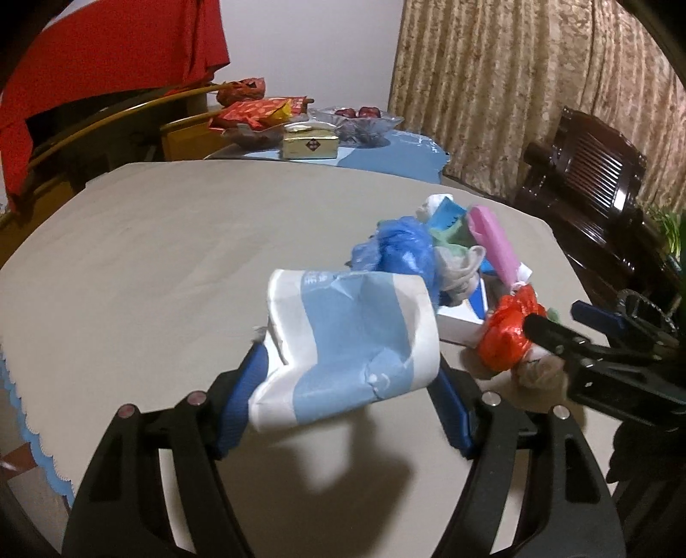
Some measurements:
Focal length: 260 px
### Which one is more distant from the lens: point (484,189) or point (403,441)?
point (484,189)

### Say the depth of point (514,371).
187 millimeters

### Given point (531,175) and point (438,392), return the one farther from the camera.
point (531,175)

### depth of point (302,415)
81 millimeters

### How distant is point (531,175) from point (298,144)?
1195 millimeters

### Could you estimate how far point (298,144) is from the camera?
492 millimeters

